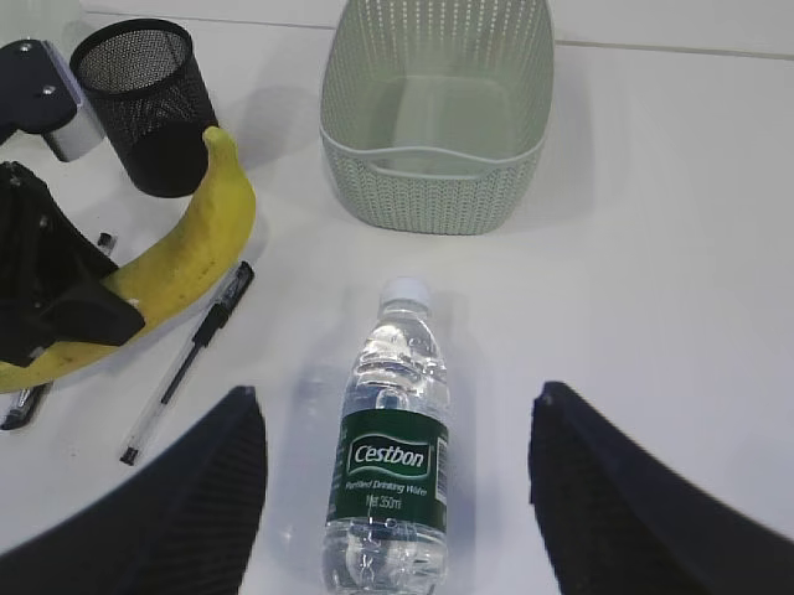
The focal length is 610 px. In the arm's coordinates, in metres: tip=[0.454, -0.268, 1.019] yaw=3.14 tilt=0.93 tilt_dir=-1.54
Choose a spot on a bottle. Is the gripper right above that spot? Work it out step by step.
Bottle: at (385, 546)
Spot straight below the gripper: (404, 522)
Error right in the picture ≈ -0.009 m
Error up in the picture ≈ -0.010 m
Picture right, in the arm's axes = (cos(yaw), sin(yaw)) = (cos(3.14), sin(3.14)) = (-1.000, 0.002)
Picture up, in the arm's axes = (-sin(yaw), cos(yaw)) = (-0.002, -1.000)
Move = error right · picture right + error up · picture up = -0.009 · (-1.000, 0.002) + (-0.010) · (-0.002, -1.000) = (0.009, 0.010) m
Target = tip + move = (0.454, -0.268) + (0.009, 0.010) = (0.463, -0.258) m
Distance to move = √(0.009² + 0.010²) = 0.013 m
Lined up (within 0.02 m)? 0.013 < 0.02, so yes
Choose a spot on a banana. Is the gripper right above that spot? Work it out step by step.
Banana: at (186, 263)
Spot straight below the gripper: (404, 522)
Error right in the picture ≈ -0.118 m
Error up in the picture ≈ 0.136 m
Picture right, in the arm's axes = (cos(yaw), sin(yaw)) = (cos(3.14), sin(3.14)) = (-1.000, 0.002)
Picture up, in the arm's axes = (-sin(yaw), cos(yaw)) = (-0.002, -1.000)
Move = error right · picture right + error up · picture up = -0.118 · (-1.000, 0.002) + 0.136 · (-0.002, -1.000) = (0.118, -0.136) m
Target = tip + move = (0.454, -0.268) + (0.118, -0.136) = (0.572, -0.404) m
Distance to move = √(0.118² + (-0.136)²) = 0.180 m
Lined up (within 0.02 m)? 0.180 ≥ 0.02, so no
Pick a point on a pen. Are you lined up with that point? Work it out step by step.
Pen: at (232, 290)
Spot straight below the gripper: (404, 522)
Error right in the picture ≈ -0.115 m
Error up in the picture ≈ 0.158 m
Picture right, in the arm's axes = (cos(yaw), sin(yaw)) = (cos(3.14), sin(3.14)) = (-1.000, 0.002)
Picture up, in the arm's axes = (-sin(yaw), cos(yaw)) = (-0.002, -1.000)
Move = error right · picture right + error up · picture up = -0.115 · (-1.000, 0.002) + 0.158 · (-0.002, -1.000) = (0.115, -0.158) m
Target = tip + move = (0.454, -0.268) + (0.115, -0.158) = (0.569, -0.426) m
Distance to move = √(0.115² + (-0.158)²) = 0.195 m
Lined up (within 0.02 m)? 0.195 ≥ 0.02, so no
